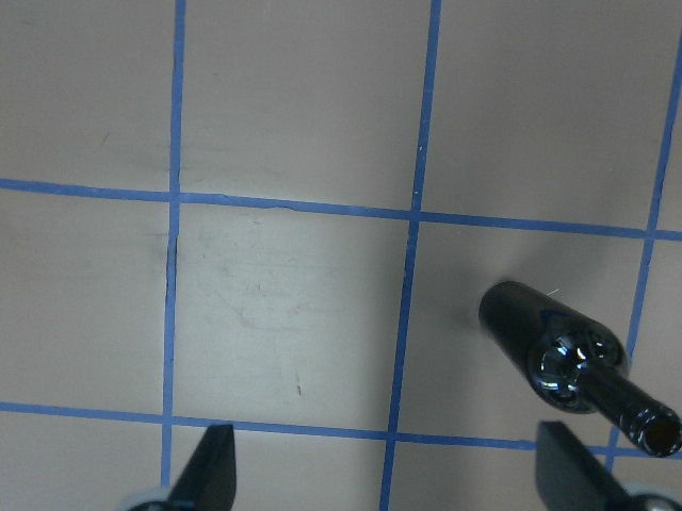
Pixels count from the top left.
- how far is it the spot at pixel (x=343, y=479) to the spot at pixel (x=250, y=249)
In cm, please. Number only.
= 27.0
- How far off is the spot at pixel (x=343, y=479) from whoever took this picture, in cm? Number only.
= 53.7
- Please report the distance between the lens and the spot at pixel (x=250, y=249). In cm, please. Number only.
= 50.0
